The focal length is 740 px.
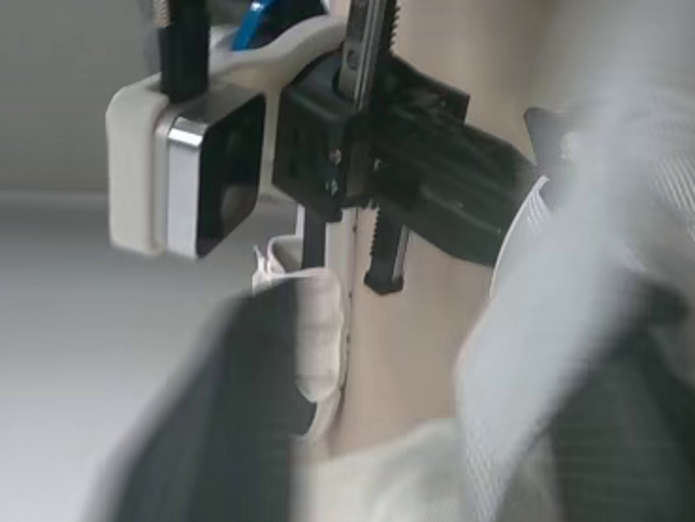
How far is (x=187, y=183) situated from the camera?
7.79 inches

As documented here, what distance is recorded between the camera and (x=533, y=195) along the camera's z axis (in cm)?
20.0

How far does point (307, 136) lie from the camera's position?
23.4 cm

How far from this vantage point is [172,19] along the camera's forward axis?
0.643ft

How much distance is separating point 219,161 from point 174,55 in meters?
0.030

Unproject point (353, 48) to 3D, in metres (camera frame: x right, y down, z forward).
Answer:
(0.002, -0.064, 0.225)

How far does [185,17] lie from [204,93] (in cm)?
2.2

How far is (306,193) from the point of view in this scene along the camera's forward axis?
0.242 metres

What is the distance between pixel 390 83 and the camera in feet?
0.774

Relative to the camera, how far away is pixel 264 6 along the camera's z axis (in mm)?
266

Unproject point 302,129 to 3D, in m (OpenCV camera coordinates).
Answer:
(-0.014, -0.042, 0.235)

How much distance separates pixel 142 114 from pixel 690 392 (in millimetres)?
159

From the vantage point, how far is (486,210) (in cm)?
21.6

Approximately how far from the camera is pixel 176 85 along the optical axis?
0.202 meters

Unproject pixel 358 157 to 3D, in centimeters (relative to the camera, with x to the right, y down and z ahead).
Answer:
(0.4, -3.3, 23.4)
